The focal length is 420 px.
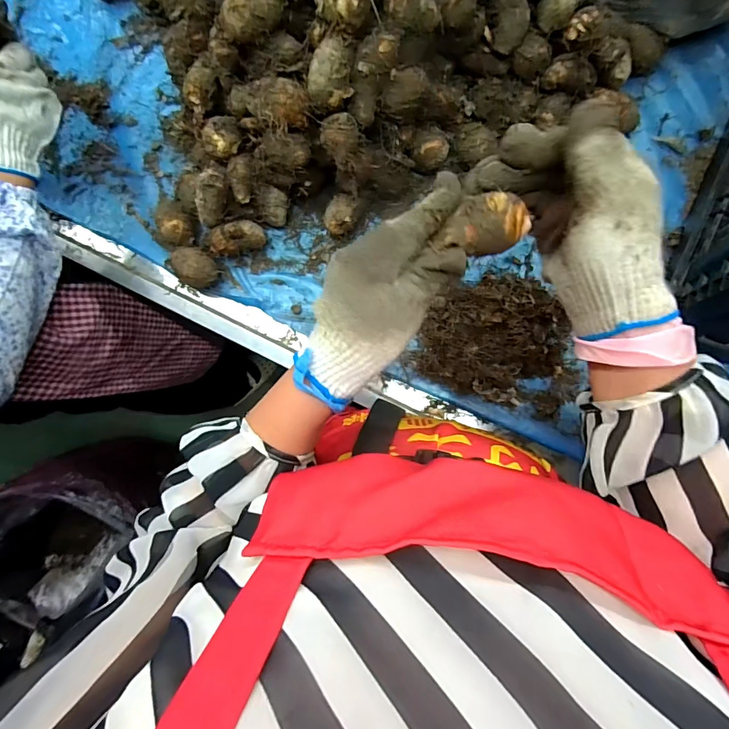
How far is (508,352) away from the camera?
0.461 m

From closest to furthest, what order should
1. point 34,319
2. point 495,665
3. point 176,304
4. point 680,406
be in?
point 495,665
point 680,406
point 34,319
point 176,304

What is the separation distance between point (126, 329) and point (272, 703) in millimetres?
583

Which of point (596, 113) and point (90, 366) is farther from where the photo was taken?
point (90, 366)

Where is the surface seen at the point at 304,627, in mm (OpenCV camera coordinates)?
(-25, 110, 180)

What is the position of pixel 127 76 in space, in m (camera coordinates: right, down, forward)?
(-0.316, -0.385, 0.541)

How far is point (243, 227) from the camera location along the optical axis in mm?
483

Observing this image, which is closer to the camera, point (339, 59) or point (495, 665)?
point (495, 665)

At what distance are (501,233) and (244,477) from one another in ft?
0.785

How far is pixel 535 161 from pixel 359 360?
0.568 ft

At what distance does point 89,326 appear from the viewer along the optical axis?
542mm

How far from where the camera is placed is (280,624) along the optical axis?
18.2 centimetres

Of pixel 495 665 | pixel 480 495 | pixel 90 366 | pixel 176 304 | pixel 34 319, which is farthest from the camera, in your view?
pixel 90 366

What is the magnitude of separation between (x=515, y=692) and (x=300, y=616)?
8.8 cm

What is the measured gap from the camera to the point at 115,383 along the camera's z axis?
2.080 ft

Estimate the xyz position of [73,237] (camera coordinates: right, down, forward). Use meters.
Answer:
(-0.377, -0.166, 0.534)

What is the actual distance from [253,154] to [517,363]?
1.243 ft

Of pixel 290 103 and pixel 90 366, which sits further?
pixel 90 366

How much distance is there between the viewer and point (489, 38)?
16.54 inches

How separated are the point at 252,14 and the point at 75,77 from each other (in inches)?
14.53

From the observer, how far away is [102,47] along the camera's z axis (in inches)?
21.64

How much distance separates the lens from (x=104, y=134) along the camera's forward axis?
1.785 feet

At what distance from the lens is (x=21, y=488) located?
1.062 meters
